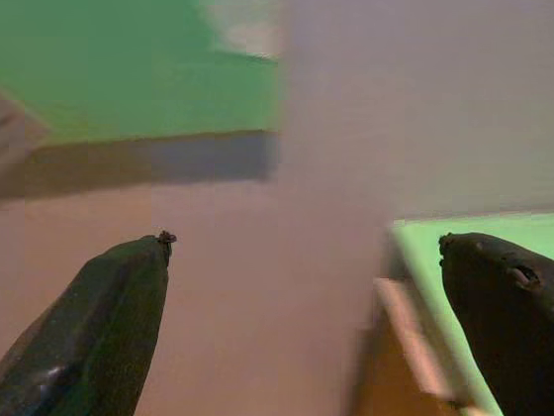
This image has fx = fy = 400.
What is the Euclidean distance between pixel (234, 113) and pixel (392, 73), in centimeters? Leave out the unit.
13.6

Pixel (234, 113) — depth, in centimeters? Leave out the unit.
31.1

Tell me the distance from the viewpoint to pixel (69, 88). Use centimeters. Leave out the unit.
28.1

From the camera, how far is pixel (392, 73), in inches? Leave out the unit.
13.1

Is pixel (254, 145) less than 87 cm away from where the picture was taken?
Yes

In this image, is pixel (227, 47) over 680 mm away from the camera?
No

